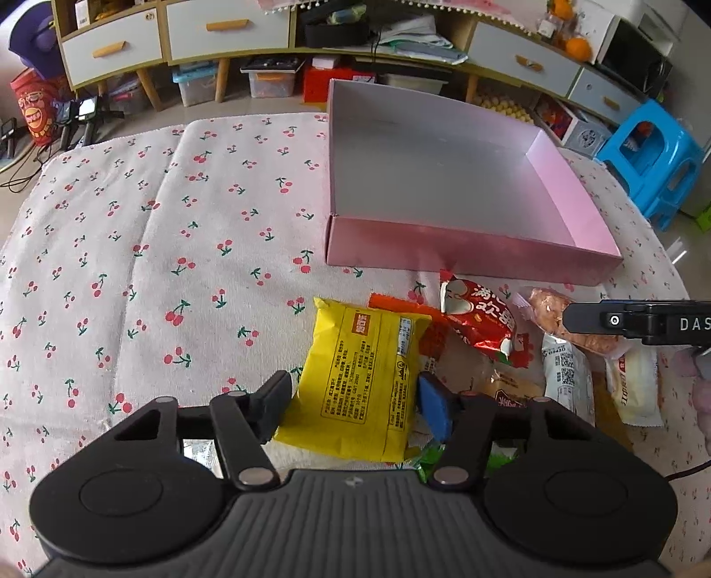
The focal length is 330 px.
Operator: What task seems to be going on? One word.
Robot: Packing
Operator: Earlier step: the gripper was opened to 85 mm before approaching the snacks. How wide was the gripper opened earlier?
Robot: 85 mm
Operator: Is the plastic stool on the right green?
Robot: No, it's blue.
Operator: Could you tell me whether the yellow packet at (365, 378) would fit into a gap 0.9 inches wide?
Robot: No.
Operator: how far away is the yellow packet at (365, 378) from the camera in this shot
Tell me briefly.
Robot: The camera sees the yellow packet at (365, 378) at a depth of 5.4 inches.
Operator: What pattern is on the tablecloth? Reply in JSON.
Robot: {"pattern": "cherries"}
